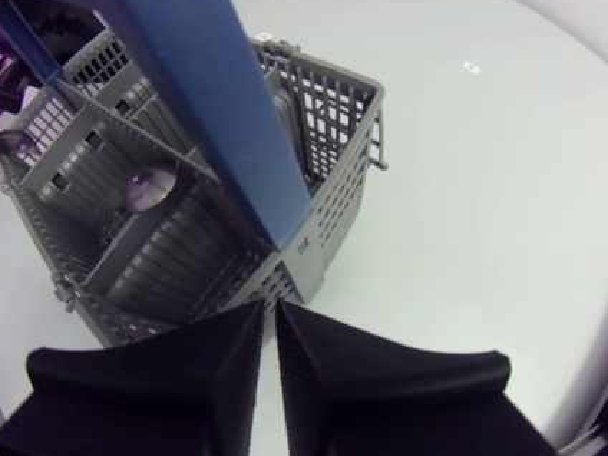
what's the real distance the spot at pixel (x=59, y=171) to the spot at pixel (x=353, y=255)
Report lengths in cm.
=> approx. 21.2 centimeters
Is the spot at pixel (x=59, y=171) less than 7 centimeters out from the lens?
=> no
Can you tell how far the spot at pixel (x=79, y=164) is from the camera? Report lengths in cm.
=> approx. 18.3 centimeters
What distance is the spot at pixel (x=353, y=255) from the camera at? Report lengths in cm.
=> approx. 22.3 centimeters
